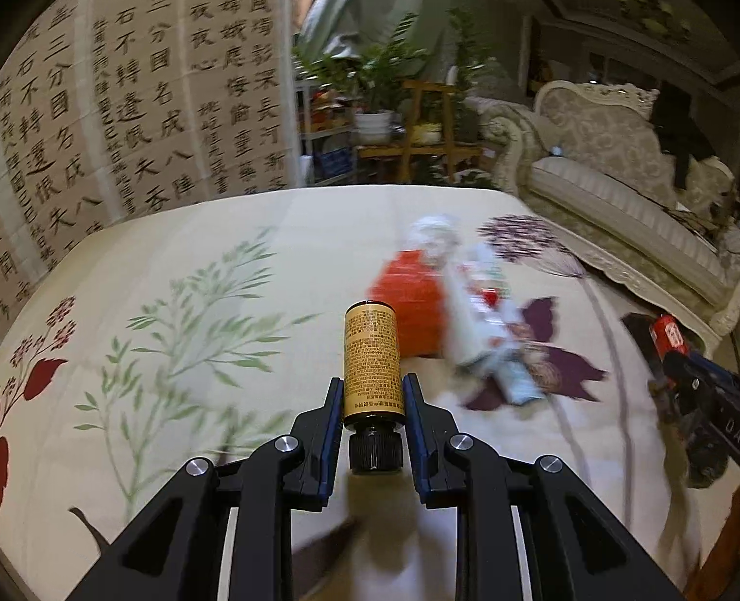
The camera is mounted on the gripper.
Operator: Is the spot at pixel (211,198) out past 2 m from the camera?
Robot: No.
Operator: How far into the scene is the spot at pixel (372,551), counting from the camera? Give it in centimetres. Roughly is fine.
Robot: It's 10 cm away.
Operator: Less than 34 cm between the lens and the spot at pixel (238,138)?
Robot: No.
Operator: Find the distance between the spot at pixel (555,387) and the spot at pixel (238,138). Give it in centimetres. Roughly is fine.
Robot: I'd say 99 cm.
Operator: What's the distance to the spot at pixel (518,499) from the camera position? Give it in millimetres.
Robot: The camera is 60 mm from the spot at pixel (518,499).
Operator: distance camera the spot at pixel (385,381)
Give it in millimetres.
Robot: Maybe 109 mm.
